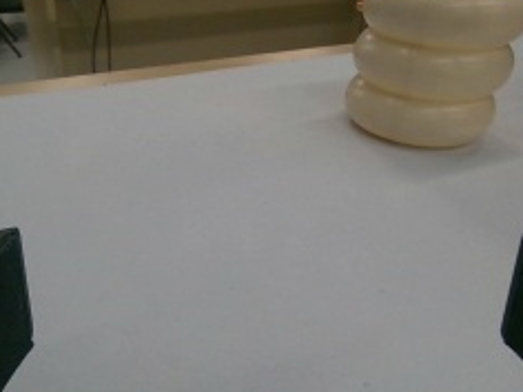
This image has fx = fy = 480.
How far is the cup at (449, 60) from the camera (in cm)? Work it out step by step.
Actual span: about 9.9 cm
Endpoints: (354, 48), (510, 69)
Span in pixels = sqrt((510 - 354)^2 + (69 - 48)^2) = 157 px
Depth = focal length * actual span / span in pixels = 480 * 9.9 / 157 = 30.3 cm
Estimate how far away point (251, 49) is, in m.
1.738
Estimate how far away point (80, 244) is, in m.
0.234
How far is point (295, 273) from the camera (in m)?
0.220
